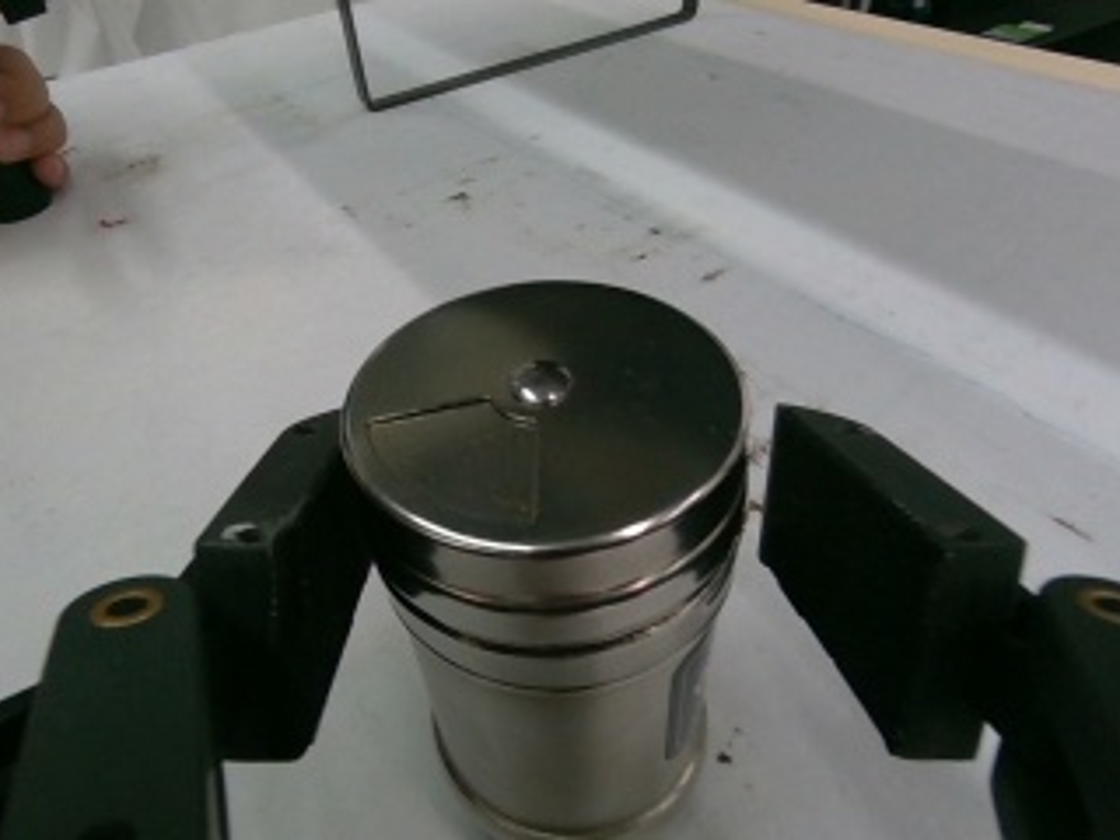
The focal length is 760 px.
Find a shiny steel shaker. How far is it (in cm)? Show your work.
Location: (544, 414)
Opposite edges: (376, 560), (729, 560)
Size in pixels = 729 - 376 = 353 px
Physical size ~ 3.3 cm
Depth = focal length * physical size / size in pixels = 760 * 3.3 / 353 = 7.1 cm
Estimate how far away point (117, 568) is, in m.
0.167
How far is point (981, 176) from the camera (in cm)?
26.1
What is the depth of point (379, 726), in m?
0.134
